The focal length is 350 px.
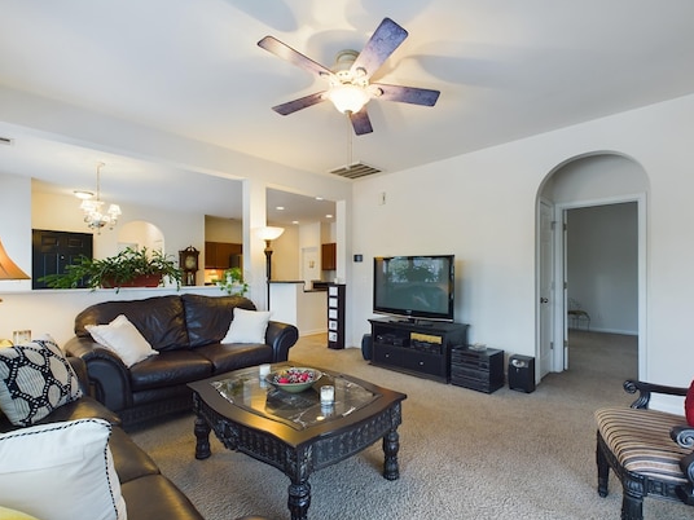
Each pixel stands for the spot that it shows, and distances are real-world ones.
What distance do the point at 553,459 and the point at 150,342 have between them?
3.36 meters

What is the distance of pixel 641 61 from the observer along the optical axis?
90.7 inches

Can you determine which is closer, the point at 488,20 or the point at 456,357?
the point at 488,20

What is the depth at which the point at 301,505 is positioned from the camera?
4.95 feet

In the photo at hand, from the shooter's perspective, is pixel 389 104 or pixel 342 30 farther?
pixel 389 104

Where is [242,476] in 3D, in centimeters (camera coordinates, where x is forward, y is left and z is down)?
(203, 60, 127)

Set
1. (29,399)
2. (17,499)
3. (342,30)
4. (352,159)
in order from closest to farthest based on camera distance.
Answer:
1. (17,499)
2. (29,399)
3. (342,30)
4. (352,159)

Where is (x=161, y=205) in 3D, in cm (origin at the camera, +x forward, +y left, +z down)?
(712, 354, -104)

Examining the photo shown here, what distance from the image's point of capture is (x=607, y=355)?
471 cm

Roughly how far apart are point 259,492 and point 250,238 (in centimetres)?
292

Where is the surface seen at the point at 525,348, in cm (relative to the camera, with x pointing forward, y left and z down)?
(358, -193, 96)

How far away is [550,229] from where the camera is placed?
3.99m

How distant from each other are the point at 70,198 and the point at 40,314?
404cm

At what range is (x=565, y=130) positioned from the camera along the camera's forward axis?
3.37m

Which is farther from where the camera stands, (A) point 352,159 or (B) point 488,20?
(A) point 352,159

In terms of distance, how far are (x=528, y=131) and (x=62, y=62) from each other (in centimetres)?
386

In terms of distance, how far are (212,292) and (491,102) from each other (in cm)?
353

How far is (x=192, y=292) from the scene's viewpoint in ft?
13.6

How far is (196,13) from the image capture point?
6.82ft

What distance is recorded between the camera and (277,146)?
4038mm

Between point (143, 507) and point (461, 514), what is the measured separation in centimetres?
140

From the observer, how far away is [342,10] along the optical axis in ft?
6.53

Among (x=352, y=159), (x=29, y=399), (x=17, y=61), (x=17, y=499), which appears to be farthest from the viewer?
(x=352, y=159)
